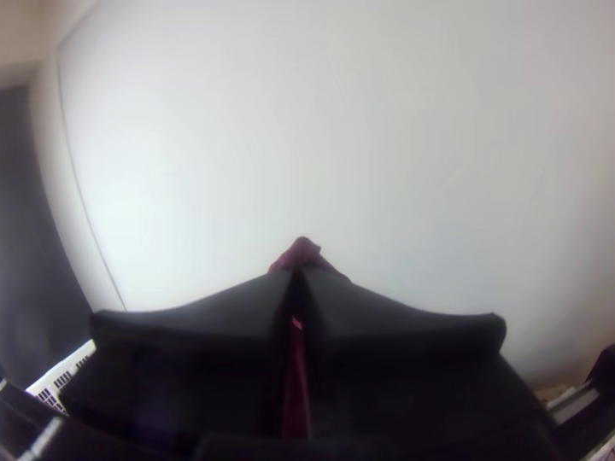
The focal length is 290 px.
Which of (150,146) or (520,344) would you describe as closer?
(520,344)

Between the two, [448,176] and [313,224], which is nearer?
[448,176]

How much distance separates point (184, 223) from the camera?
726 mm

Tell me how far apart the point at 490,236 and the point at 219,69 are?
62.5 centimetres

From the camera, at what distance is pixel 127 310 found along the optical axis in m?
1.12

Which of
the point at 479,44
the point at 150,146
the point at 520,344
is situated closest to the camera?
the point at 479,44

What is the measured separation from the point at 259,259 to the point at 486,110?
0.56 m

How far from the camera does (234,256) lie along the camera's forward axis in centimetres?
70.1

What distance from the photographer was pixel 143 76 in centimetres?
59.3

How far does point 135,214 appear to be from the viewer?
0.81 meters

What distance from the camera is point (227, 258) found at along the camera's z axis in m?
0.71

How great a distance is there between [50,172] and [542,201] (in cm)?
182.1

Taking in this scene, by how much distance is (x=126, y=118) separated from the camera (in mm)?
667

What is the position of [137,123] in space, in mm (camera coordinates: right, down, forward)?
(-464, -279, 660)

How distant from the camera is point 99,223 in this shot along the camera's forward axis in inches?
36.86

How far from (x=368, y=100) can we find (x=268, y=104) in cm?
19.0

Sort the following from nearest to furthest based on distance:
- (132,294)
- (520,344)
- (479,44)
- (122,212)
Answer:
(479,44)
(520,344)
(122,212)
(132,294)

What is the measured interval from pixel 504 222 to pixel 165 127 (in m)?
0.77

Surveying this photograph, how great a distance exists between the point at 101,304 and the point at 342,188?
150.4 cm

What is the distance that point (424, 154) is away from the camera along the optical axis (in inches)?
17.93

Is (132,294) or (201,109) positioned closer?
(201,109)

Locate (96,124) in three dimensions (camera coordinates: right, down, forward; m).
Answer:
(-0.691, -0.327, 0.731)

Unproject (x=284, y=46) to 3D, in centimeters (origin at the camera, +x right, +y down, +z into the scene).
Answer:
(-4.2, -33.2, 45.6)
